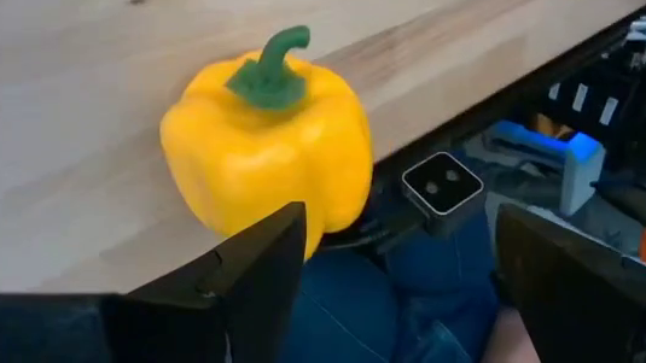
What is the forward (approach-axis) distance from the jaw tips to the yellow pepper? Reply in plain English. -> Close to 2.6 centimeters.
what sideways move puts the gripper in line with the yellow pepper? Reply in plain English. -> 3.9 centimeters to the left to line up with the yellow pepper.
